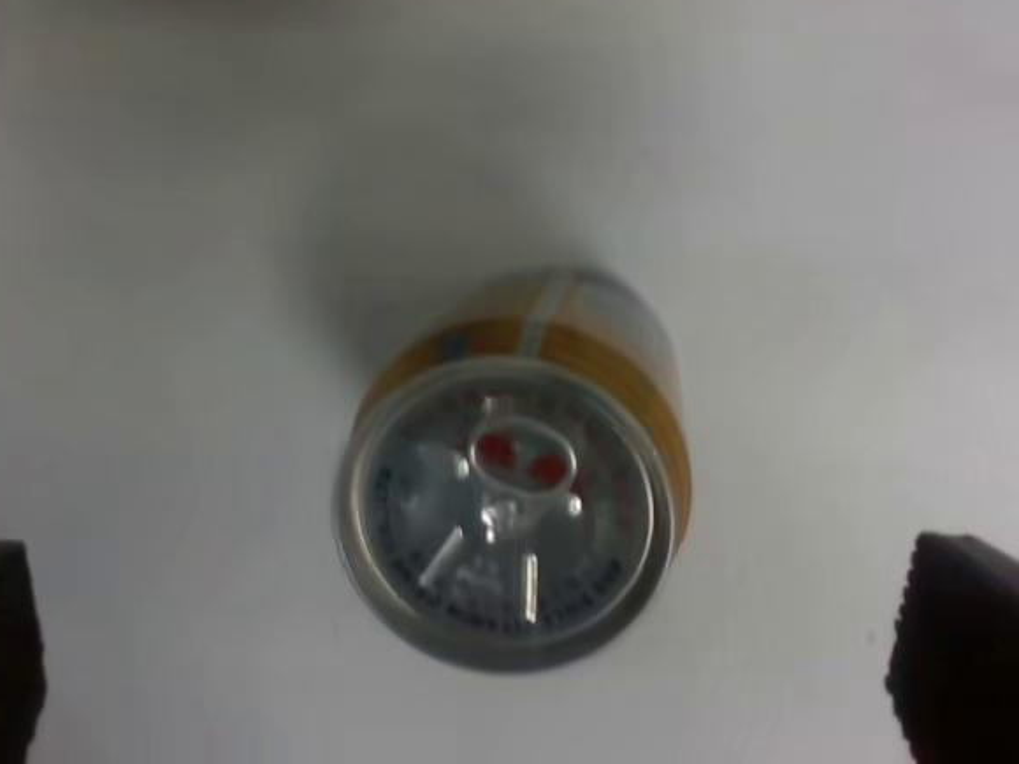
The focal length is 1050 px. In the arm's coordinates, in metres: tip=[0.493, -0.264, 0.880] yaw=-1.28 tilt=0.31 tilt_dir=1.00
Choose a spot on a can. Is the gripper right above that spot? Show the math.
Can: pixel (508, 476)
Spot straight below the gripper: (557, 466)
Offset right in the picture ≈ -0.008 m
Offset up in the picture ≈ -0.003 m
Picture right, in the arm's axes = (cos(yaw), sin(yaw)) = (cos(-1.28), sin(-1.28)) = (0.287, -0.958)
Picture up, in the arm's axes = (-sin(yaw), cos(yaw)) = (0.958, 0.287)
Move = offset right × picture right + offset up × picture up = -0.008 × (0.287, -0.958) + (-0.003) × (0.958, 0.287) = (-0.005, 0.007) m
New position = tip + move = (0.493, -0.264) + (-0.005, 0.007) = (0.488, -0.257) m
Length of the move = √((-0.005)² + 0.007²) = 0.009 m
Lined up (within 0.02 m)? 0.009 < 0.02, so yes
